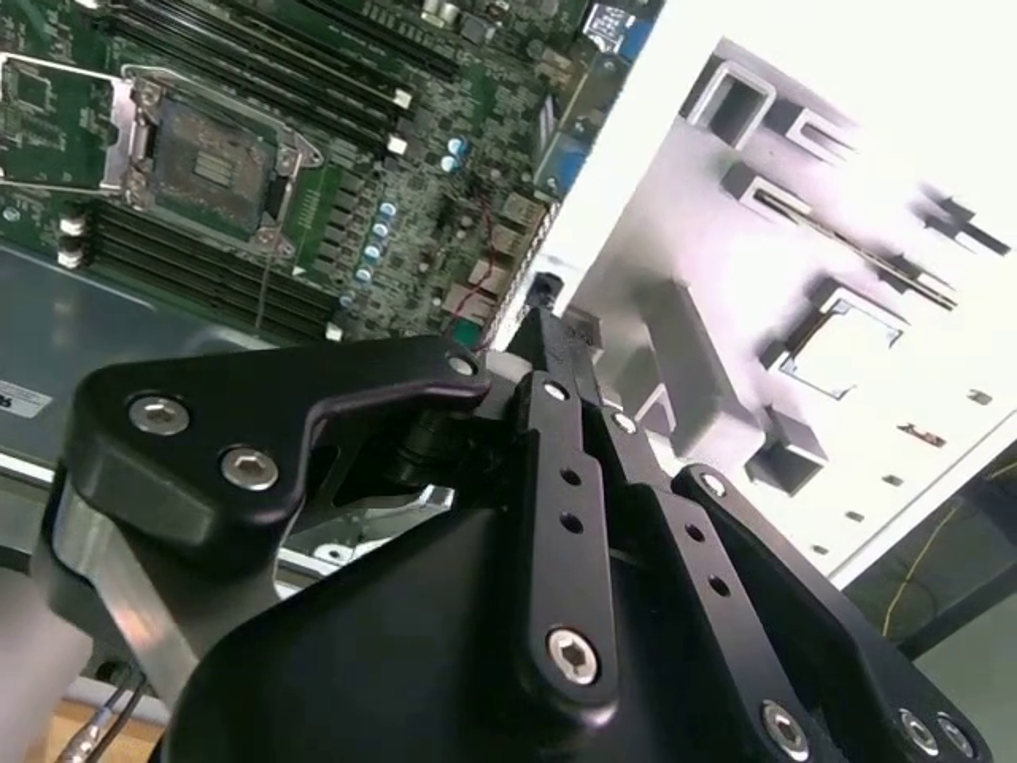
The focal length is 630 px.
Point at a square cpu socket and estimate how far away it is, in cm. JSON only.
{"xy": [213, 167], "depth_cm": 32.8}
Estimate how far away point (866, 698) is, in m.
0.08
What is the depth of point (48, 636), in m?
0.38
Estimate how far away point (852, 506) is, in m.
0.46
